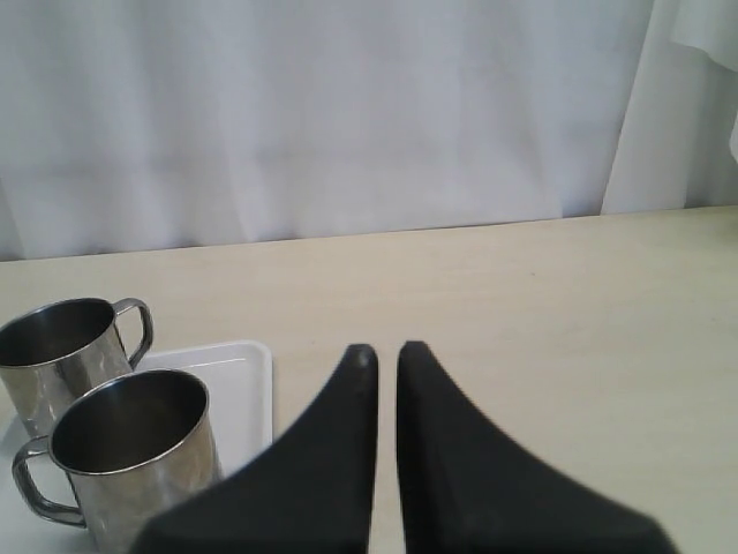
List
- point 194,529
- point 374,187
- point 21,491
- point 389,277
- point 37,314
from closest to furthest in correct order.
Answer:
point 194,529 < point 21,491 < point 37,314 < point 389,277 < point 374,187

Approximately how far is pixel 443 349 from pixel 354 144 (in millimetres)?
283

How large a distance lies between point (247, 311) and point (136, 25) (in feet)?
1.025

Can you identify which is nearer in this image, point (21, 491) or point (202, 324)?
point (21, 491)

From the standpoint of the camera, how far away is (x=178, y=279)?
2.102 ft

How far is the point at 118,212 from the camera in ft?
2.255

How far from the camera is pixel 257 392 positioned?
0.456 m

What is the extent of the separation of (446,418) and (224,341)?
467 mm

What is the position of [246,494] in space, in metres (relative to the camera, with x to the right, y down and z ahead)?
(-0.013, 0.026, 0.062)

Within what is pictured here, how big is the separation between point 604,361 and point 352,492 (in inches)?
17.89

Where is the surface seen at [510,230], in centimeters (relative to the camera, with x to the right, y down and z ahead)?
(17.8, -3.0, 71.3)

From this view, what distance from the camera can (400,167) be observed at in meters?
0.685

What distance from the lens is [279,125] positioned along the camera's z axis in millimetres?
647

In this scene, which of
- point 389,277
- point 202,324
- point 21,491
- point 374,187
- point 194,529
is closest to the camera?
point 194,529

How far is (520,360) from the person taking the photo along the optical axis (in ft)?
1.553

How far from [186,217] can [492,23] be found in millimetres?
417

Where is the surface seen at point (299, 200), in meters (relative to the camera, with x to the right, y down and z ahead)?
(-0.084, -0.066, 0.695)

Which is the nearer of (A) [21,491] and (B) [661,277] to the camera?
(A) [21,491]

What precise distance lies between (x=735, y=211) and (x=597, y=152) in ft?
0.663

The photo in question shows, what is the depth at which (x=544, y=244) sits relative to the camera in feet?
2.200

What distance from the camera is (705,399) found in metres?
0.422

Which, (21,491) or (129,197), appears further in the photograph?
(129,197)

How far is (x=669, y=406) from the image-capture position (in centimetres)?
41.7
